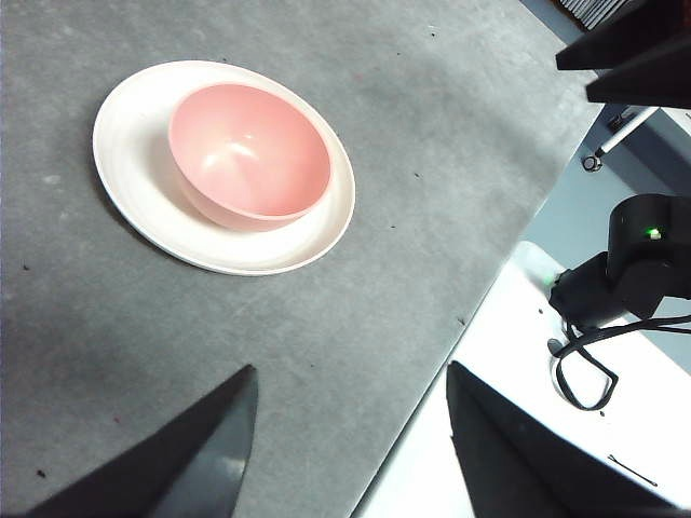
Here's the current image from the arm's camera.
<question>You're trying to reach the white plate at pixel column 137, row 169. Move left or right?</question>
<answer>left</answer>
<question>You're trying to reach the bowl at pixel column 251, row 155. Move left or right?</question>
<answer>left</answer>
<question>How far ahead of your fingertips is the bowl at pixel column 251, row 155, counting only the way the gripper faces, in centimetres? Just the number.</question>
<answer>31.2</answer>
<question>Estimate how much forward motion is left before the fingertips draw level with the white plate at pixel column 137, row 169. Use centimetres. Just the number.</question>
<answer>25.7</answer>
